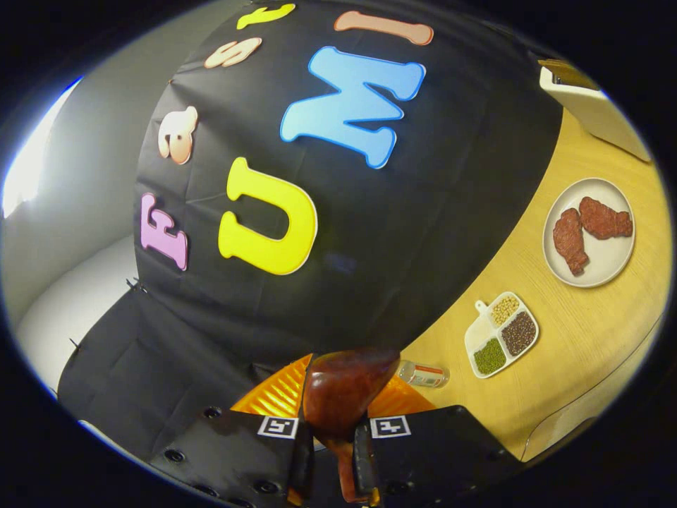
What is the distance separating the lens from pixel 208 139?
0.518 metres

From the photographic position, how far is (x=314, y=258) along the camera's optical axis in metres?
0.599

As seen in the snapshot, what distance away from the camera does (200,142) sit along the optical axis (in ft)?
1.722

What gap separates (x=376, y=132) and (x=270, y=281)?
21.46 inches

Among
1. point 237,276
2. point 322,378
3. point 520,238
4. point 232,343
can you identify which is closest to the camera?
point 322,378

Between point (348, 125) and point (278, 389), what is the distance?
0.556 m

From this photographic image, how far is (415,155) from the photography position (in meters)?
0.457

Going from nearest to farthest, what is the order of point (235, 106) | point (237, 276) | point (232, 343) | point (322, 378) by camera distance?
point (322, 378) → point (235, 106) → point (237, 276) → point (232, 343)

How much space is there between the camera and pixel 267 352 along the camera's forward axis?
2.443 feet

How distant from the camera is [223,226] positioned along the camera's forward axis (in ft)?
1.991

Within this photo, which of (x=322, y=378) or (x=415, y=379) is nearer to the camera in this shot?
(x=322, y=378)

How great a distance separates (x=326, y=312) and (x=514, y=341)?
517 millimetres

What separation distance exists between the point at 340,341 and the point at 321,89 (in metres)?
0.839

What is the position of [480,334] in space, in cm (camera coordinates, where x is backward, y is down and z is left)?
(-40.7, 20.2, -32.1)

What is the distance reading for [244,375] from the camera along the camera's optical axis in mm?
751

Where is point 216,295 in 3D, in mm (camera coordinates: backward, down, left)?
(-721, 167, 440)

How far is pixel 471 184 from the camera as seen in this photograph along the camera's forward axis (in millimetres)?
453

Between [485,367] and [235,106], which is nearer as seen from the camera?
[485,367]

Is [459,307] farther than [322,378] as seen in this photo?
Yes

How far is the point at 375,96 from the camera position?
412 millimetres

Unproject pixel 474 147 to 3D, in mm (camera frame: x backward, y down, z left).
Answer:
(-415, -289, -325)

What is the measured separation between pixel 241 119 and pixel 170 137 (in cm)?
32.3

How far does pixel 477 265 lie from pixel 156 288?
1276 millimetres
